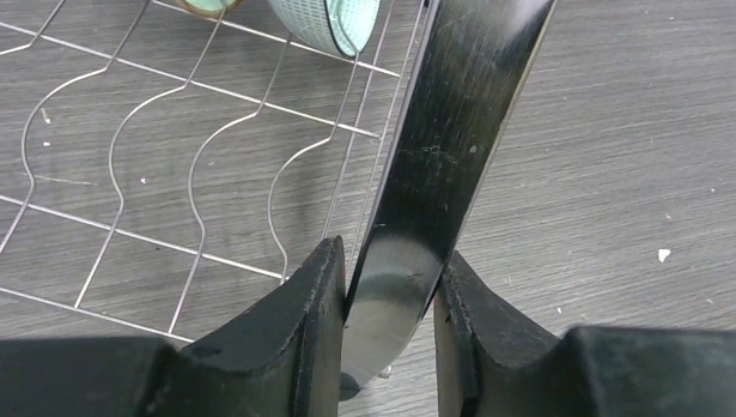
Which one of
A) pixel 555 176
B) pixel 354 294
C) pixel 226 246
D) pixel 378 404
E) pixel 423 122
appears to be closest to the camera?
pixel 423 122

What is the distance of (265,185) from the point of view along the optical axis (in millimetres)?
292

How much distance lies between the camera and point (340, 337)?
0.422 feet

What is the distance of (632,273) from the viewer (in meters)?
0.300

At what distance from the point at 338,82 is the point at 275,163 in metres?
0.069

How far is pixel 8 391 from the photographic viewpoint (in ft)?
0.110

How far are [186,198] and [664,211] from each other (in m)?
0.290

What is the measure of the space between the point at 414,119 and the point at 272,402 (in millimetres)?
56

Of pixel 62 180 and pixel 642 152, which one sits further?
pixel 642 152

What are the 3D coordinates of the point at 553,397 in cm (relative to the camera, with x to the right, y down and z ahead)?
(1.6, 1.6, 4.4)

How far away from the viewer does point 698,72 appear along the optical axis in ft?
1.212

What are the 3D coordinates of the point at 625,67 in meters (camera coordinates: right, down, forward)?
(0.187, -0.102, 0.362)

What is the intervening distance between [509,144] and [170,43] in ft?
0.718

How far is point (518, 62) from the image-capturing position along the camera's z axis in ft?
0.292

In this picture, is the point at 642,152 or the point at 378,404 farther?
the point at 642,152

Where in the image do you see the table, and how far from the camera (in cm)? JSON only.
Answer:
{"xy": [665, 146], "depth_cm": 33.9}

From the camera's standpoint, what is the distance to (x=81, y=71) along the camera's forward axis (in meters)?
0.305

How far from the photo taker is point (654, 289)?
29.8cm
